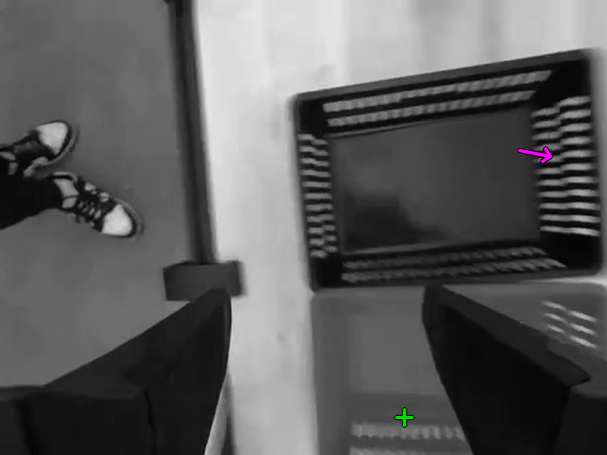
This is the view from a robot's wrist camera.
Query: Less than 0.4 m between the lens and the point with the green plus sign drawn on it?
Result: Yes.
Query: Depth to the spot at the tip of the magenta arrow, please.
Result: Roughly 0.242 m.
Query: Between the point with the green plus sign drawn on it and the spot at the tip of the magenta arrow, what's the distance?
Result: Roughly 0.194 m.
